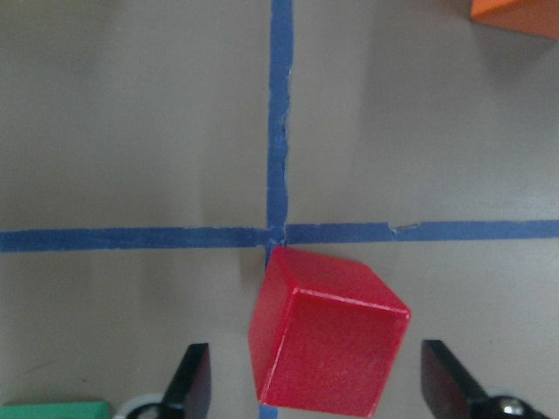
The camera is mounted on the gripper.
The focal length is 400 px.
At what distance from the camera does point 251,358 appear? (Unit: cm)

17.4cm

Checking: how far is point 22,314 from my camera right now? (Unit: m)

0.179m

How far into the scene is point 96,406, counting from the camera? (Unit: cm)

18.9cm

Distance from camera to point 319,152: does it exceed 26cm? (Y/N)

N

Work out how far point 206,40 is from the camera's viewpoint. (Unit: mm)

163mm

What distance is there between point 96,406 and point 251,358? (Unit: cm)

8.1cm

